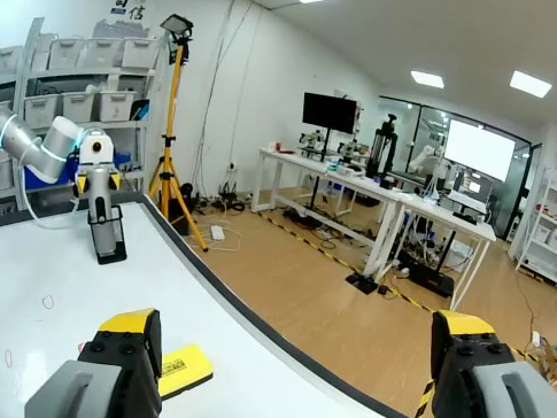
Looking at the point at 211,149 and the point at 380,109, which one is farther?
the point at 380,109

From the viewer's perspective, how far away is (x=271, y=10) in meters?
2.462

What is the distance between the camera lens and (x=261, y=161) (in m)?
2.569

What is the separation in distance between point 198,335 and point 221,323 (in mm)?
47

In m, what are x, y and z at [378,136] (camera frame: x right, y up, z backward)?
(1.676, 1.244, -3.726)

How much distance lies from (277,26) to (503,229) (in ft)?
19.259

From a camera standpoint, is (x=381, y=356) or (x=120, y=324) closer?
(x=120, y=324)

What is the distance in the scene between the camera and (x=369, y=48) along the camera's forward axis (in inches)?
124.64

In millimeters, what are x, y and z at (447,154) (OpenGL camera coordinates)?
(1410, 466, -1641)

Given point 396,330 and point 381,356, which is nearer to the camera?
point 381,356

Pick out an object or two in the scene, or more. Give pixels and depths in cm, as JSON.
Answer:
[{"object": "eraser", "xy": [184, 368], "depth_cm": 23.7}, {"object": "holder", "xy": [111, 257], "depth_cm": 41.9}]

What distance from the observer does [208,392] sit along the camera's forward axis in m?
0.232

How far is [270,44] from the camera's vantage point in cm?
270.3

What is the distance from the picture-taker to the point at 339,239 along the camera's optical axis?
2.532 m

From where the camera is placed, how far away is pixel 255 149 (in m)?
3.225

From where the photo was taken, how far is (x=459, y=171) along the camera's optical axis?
162.1 cm

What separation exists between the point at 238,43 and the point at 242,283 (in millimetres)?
2636

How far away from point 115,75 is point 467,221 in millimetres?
2823
